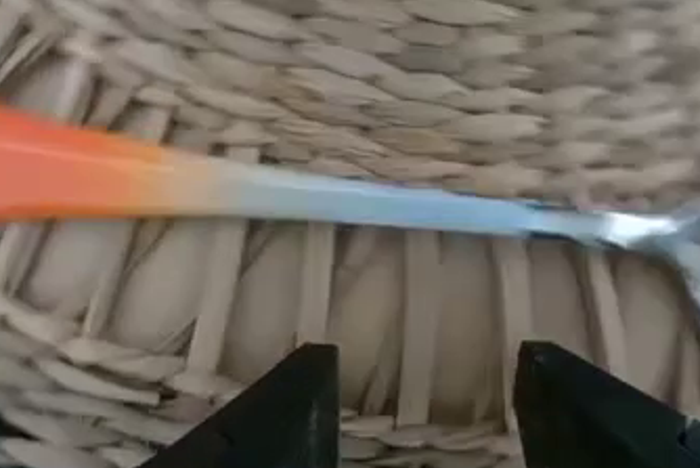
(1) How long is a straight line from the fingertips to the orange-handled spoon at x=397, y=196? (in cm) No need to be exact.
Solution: roughly 3 centimetres
